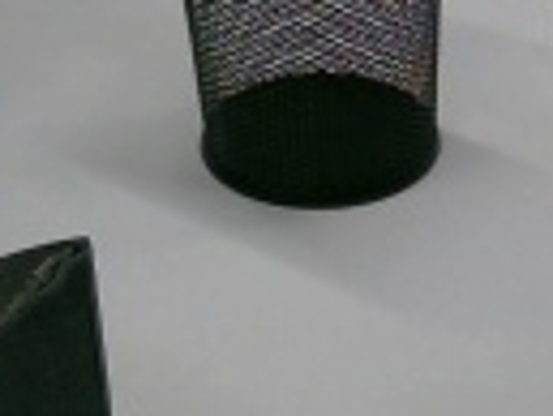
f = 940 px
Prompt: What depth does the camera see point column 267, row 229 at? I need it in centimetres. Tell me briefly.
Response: The estimated depth of point column 267, row 229 from the camera is 29.5 cm.

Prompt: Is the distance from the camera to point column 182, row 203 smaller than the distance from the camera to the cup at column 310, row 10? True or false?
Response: false

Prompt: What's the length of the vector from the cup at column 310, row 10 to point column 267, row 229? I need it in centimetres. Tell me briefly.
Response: Straight-line distance, the cup at column 310, row 10 to point column 267, row 229: 7.0 cm.

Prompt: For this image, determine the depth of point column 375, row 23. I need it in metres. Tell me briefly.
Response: Point column 375, row 23 has a depth from the camera of 0.271 m.

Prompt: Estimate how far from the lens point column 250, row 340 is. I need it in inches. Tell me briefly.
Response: Relative to the camera, point column 250, row 340 sits at a depth of 10.0 in.

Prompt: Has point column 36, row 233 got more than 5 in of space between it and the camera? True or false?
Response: true

